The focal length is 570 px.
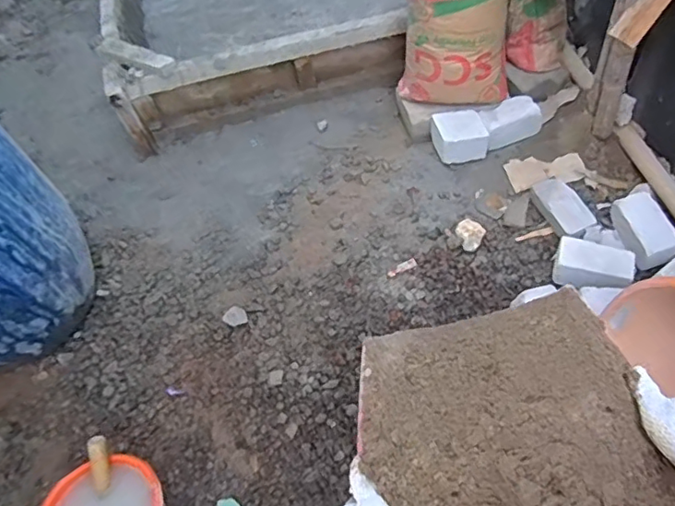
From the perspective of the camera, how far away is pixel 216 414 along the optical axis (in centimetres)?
148.7

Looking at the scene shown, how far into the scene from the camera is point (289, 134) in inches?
77.94

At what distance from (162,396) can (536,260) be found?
104.1 cm

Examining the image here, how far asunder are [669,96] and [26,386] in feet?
6.189

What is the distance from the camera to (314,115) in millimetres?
2011

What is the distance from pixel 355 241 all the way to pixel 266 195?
337 millimetres

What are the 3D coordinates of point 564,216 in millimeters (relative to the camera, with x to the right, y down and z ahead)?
(651, -106, 1547)

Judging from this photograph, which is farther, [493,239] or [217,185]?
[217,185]

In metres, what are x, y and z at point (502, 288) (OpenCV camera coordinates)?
(0.461, 0.096, 1.534)

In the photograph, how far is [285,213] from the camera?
1.788 m

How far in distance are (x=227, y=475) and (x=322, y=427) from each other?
23.9cm

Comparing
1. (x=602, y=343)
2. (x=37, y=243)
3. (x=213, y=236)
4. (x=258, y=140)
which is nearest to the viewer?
(x=602, y=343)

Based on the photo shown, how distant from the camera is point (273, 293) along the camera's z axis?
5.411 feet

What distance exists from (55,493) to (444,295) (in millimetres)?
984

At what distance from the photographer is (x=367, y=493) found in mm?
557

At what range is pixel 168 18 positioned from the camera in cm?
235.2

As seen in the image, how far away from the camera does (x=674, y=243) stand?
136.8 cm

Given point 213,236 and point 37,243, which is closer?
point 37,243

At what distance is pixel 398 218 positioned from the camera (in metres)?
1.708

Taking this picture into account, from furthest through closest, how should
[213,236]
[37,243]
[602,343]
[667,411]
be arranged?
1. [213,236]
2. [37,243]
3. [602,343]
4. [667,411]

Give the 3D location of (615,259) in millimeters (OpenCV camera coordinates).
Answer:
(730, 16, 1404)

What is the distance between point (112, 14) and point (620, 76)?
5.388 ft

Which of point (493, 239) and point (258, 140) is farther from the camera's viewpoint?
point (258, 140)
